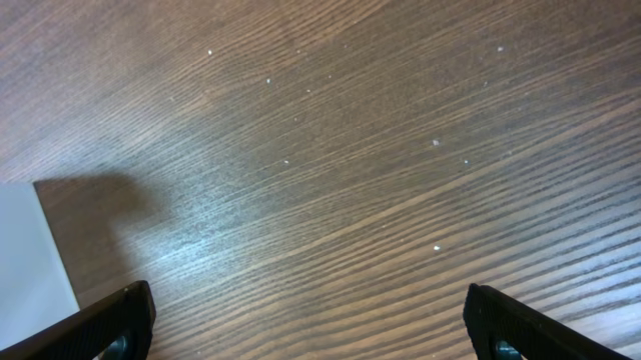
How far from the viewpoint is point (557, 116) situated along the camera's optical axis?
7.54 inches

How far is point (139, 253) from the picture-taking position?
25.6 centimetres

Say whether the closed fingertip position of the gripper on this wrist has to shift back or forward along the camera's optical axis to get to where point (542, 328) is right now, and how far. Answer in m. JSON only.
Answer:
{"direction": "back", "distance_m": 0.029}

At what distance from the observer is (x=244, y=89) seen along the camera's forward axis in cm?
23.2

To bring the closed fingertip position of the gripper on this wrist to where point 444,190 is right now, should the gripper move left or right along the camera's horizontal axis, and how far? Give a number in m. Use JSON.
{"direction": "right", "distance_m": 0.081}

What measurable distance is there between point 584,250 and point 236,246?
0.223m

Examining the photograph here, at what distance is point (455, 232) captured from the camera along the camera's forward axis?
8.12 inches

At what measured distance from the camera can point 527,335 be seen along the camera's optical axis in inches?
2.74

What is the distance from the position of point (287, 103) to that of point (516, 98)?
0.474 feet

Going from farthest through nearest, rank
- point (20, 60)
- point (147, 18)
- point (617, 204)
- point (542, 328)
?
point (20, 60), point (147, 18), point (617, 204), point (542, 328)

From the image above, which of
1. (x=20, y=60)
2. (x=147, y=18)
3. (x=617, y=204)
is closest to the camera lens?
(x=617, y=204)

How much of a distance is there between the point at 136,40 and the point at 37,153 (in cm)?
13.3

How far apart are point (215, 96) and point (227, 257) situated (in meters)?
0.119

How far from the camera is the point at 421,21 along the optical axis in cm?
20.6

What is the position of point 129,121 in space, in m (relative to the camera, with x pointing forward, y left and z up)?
(0.253, 0.147, 0.045)

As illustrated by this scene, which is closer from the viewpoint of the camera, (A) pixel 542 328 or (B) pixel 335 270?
(A) pixel 542 328

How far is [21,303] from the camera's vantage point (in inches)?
8.96

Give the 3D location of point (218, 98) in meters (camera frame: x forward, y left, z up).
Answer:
(0.237, 0.072, 0.059)

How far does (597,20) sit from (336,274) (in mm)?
220

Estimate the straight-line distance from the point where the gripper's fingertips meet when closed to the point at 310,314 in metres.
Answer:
0.147

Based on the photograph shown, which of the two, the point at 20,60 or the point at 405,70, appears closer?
the point at 405,70

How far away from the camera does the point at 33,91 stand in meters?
0.272

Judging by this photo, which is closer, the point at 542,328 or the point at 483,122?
the point at 542,328

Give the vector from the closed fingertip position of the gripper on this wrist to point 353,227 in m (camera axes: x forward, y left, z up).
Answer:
(0.125, -0.024, 0.002)

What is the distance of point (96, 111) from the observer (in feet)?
0.852

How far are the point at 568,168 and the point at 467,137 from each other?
2.37 inches

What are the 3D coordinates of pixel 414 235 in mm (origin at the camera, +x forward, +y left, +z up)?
(211, -63, -37)
